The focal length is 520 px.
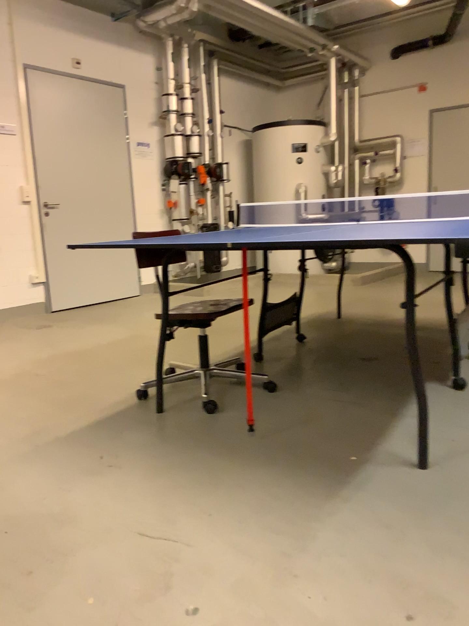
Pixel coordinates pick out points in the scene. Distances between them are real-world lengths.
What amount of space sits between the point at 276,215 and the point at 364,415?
1.56 metres

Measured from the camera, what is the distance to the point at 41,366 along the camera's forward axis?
10.1 feet

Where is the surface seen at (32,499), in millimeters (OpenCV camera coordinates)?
(-626, 598, 1610)

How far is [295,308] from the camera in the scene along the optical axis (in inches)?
126

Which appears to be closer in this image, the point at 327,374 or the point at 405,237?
the point at 405,237

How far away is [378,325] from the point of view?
12.3ft

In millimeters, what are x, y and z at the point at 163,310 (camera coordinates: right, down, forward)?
(-332, 21, 2463)

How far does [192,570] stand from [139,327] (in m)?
2.86

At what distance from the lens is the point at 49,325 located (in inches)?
168

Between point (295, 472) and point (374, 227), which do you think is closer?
point (374, 227)

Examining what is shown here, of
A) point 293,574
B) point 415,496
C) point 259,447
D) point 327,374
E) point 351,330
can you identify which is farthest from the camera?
point 351,330

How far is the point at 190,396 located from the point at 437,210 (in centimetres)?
165

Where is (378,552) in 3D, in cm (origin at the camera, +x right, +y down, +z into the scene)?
(36, 61, 127)

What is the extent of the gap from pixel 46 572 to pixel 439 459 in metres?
1.26

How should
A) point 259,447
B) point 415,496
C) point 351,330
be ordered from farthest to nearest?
point 351,330 > point 259,447 > point 415,496

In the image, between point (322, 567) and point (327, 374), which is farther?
point (327, 374)

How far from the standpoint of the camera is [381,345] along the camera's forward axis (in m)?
3.24

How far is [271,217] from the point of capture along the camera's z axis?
10.7 feet

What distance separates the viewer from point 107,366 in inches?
119

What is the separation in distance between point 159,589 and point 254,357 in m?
1.85

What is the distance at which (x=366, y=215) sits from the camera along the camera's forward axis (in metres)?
2.89

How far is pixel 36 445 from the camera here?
1991 millimetres

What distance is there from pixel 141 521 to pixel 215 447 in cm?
50
